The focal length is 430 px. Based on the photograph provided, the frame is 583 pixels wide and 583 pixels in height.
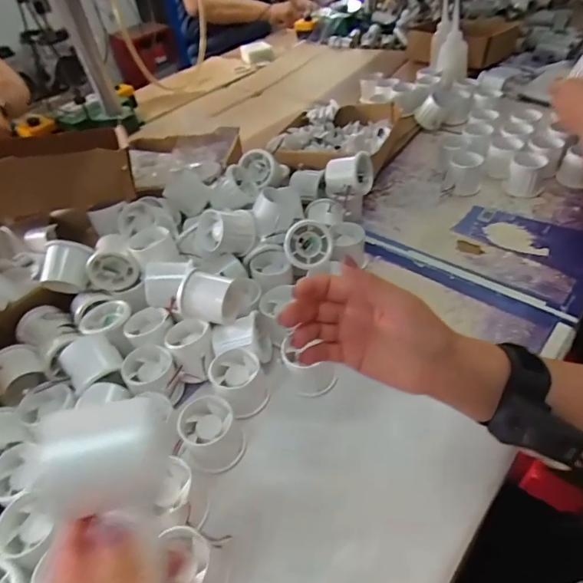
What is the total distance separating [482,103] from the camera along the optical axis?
2.769ft

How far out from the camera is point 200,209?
630 mm

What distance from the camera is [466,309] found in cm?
52.6

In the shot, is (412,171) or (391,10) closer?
(412,171)

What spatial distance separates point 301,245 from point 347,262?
22.0 cm

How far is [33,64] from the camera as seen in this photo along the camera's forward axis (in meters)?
2.258

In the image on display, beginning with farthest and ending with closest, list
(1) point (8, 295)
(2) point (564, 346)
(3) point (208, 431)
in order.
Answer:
(1) point (8, 295) > (2) point (564, 346) > (3) point (208, 431)

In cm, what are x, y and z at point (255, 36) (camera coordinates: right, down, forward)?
(-14.1, -98.8, 167.6)

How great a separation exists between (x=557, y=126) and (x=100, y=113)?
900mm

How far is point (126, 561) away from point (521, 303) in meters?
0.488

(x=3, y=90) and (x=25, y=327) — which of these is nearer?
(x=25, y=327)

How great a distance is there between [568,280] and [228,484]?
46.6 centimetres

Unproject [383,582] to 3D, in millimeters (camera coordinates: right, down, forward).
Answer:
(72, 225, 335)

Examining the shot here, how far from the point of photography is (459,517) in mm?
359

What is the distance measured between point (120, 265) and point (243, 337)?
19.3cm

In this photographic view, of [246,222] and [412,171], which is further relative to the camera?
[412,171]

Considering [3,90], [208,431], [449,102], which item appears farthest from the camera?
[3,90]

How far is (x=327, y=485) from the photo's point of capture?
39.7cm

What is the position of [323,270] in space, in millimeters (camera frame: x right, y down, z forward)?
(38, -25, 518)

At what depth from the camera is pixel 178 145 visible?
782 millimetres

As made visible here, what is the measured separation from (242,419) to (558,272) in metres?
0.431

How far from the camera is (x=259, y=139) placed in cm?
96.8

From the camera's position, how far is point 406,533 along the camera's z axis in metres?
0.358
